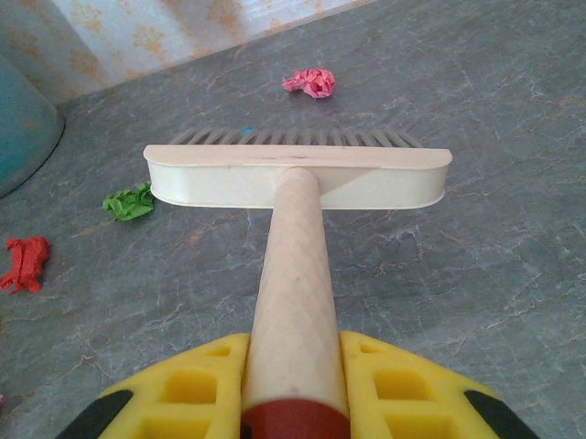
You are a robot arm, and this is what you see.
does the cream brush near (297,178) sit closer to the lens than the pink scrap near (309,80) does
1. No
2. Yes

2

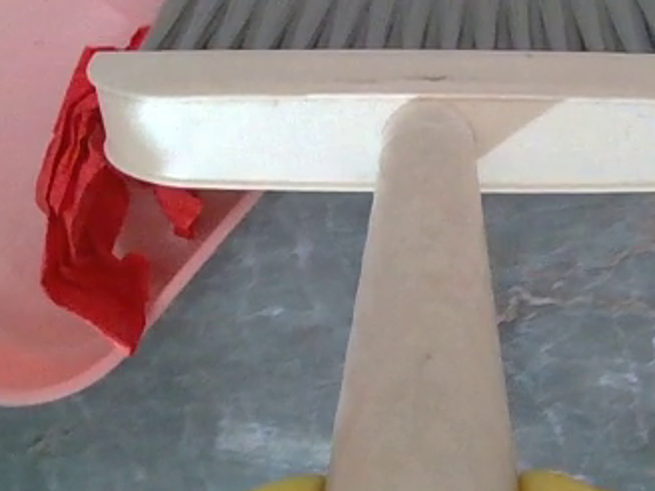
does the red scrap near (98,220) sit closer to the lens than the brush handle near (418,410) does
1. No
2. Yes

1

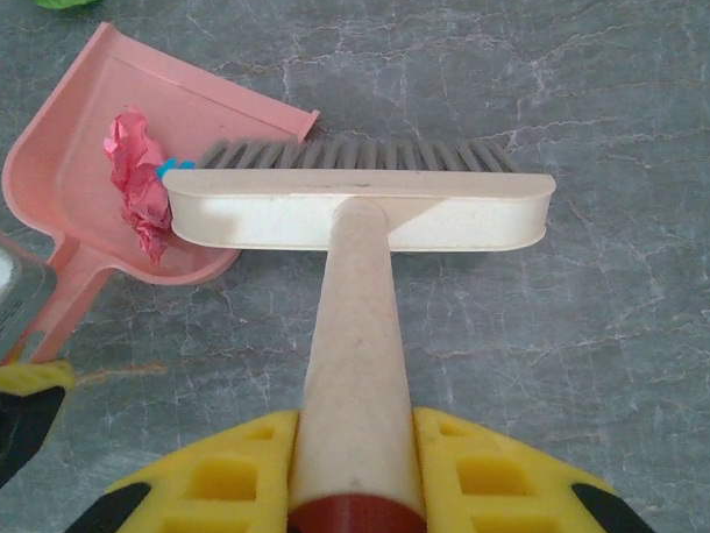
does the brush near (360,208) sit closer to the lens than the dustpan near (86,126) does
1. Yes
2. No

1

